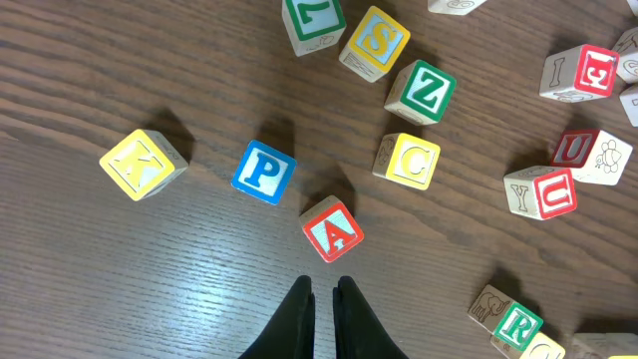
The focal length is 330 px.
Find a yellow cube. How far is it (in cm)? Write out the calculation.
Pixel: (406, 160)
Edges: (379, 150), (434, 169)
Apparent span = sqrt((434 - 379)^2 + (169 - 150)^2) = 58 px
True span: about 3.7 cm
Distance = focal length * true span / apparent span = 330 * 3.7 / 58 = 21.1 cm
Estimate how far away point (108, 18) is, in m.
0.200
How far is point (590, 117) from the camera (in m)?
0.254
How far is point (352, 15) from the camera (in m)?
0.220
